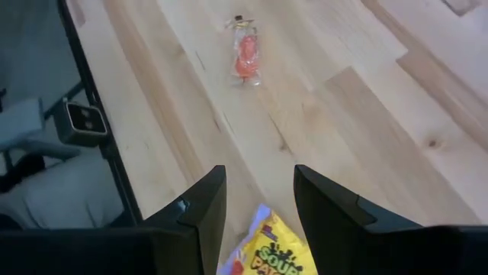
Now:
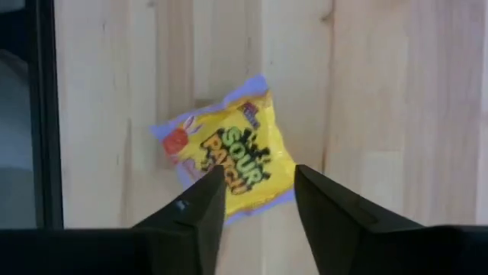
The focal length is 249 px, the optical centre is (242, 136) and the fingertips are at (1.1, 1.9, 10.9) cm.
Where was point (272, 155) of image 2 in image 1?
[295, 253]
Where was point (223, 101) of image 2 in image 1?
[250, 231]
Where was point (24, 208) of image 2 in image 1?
out of view
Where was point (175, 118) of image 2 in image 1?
[230, 256]
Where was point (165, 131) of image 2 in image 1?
[229, 268]
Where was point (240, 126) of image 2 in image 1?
[266, 243]
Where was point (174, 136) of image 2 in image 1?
[234, 268]
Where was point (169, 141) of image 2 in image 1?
[233, 273]
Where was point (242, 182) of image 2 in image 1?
out of view
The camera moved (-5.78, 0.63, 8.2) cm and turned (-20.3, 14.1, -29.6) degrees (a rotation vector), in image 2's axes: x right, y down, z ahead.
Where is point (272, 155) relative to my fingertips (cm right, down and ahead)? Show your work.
In image 1: (295, 253)
Lens distortion: small
Without the rotation = (295, 253) rotated by (20.3, -14.1, 29.6) degrees = (196, 155)
Shift in x = 196 - 272 = -76 px
Pixels from centre = 196 - 242 = -46 px
Depth = (focal length · move right - pixels from centre · move ahead) / shift = (249 · (-5.78) - (-46) · 8.2) / (-76) = (-1439.22 - (-377.2)) / (-76) = -1062.02 / (-76) = 14.0 cm
Right of the camera = (x - centre x) · depth / focal length = (272 - 242) · 14.0 / 249 = 1.7 cm
Down from the camera = (y - centre y) · depth / focal length = (155 - 136) · 14.0 / 249 = 1.1 cm
Offset = (right, down, depth) - fingertips = (1.7, 1.1, 14.0) - (1.1, 1.9, 10.9) = (0.6, -0.8, 3.1) cm
If I closed now, would that point be between the fingertips? no
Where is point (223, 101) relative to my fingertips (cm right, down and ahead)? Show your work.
In image 1: (250, 231)
Lens distortion: small
Without the rotation = (250, 231) rotated by (20.3, -14.1, 29.6) degrees = (166, 120)
Shift in x = 166 - 223 = -57 px
Pixels from centre = 166 - 242 = -76 px
Depth = (focal length · move right - pixels from centre · move ahead) / shift = (249 · (-5.78) - (-76) · 8.2) / (-57) = (-1439.22 - (-623.2)) / (-57) = -816.02 / (-57) = 14.3 cm
Right of the camera = (x - centre x) · depth / focal length = (223 - 242) · 14.3 / 249 = -1.1 cm
Down from the camera = (y - centre y) · depth / focal length = (101 - 136) · 14.3 / 249 = -2.0 cm
Offset = (right, down, depth) - fingertips = (-1.1, -2.0, 14.3) - (1.1, 1.9, 10.9) = (-2.2, -3.9, 3.4) cm
If I closed now, would that point be between the fingertips? no
